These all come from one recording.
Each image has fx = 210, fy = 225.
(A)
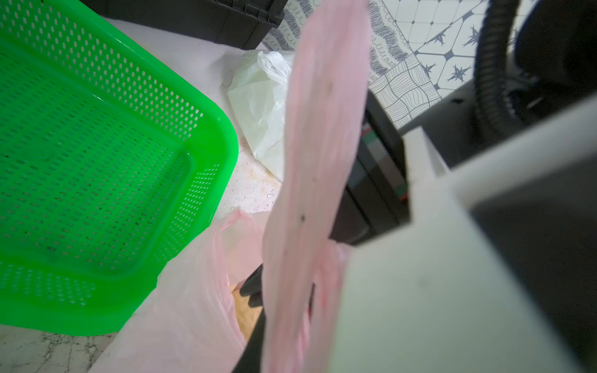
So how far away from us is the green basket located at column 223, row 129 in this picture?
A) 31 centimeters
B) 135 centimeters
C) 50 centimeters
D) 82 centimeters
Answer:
A
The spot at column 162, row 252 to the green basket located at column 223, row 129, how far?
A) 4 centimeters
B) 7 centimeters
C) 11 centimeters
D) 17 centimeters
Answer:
D
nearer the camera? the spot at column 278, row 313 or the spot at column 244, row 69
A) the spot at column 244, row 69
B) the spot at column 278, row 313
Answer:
B
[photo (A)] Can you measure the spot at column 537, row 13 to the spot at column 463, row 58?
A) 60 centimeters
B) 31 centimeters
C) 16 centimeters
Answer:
A
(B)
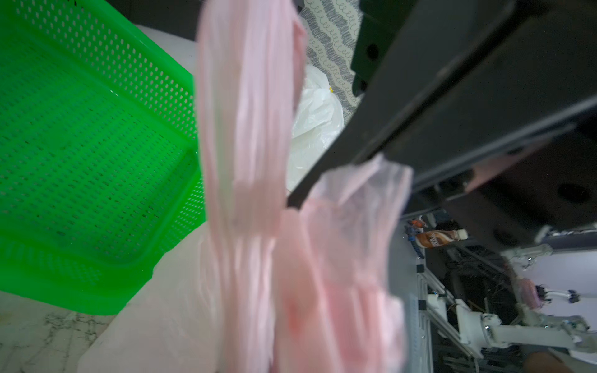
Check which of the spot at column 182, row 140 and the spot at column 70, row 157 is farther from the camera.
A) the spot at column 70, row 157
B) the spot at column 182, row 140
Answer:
B
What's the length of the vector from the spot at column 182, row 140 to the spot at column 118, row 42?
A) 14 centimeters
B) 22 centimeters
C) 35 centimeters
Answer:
A
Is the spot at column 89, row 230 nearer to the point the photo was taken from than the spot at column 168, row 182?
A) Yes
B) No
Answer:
A
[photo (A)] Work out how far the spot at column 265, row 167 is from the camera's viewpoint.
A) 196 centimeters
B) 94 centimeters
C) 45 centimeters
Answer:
C
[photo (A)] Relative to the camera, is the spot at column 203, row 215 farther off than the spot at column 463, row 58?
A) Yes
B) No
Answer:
B
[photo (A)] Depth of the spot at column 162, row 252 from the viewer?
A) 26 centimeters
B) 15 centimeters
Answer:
A
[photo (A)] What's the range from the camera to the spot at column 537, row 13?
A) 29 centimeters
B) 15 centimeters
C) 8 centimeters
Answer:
C
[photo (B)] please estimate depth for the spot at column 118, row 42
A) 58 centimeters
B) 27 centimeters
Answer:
B
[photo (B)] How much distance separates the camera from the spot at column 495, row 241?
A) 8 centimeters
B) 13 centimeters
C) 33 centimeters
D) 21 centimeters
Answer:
A
